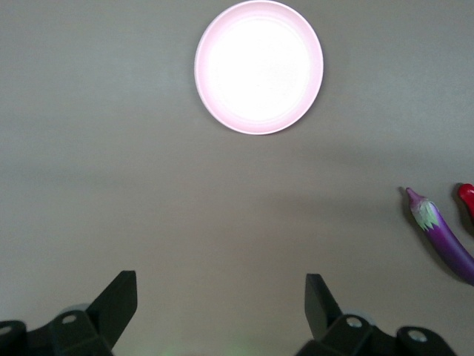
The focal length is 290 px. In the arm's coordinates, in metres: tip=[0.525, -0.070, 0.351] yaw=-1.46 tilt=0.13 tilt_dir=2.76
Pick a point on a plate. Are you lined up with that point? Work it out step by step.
Plate: pixel (259, 58)
Going straight down, the gripper lands at: (245, 175)
Gap right in the image ≈ 0.025 m
Gap up in the image ≈ 0.192 m
Image right, in the arm's axes = (cos(yaw), sin(yaw)) = (cos(-1.46), sin(-1.46)) = (0.111, -0.994)
Image up, in the arm's axes = (-sin(yaw), cos(yaw)) = (0.994, 0.111)
Move = gap right × image right + gap up × image up = 0.025 × (0.111, -0.994) + 0.192 × (0.994, 0.111) = (0.194, -0.004) m
Goal = tip + move = (0.525, -0.070) + (0.194, -0.004) = (0.719, -0.074) m
Distance to move = √(0.194² + (-0.004)²) = 0.194 m
Lined up (within 0.02 m)? 0.194 ≥ 0.02, so no
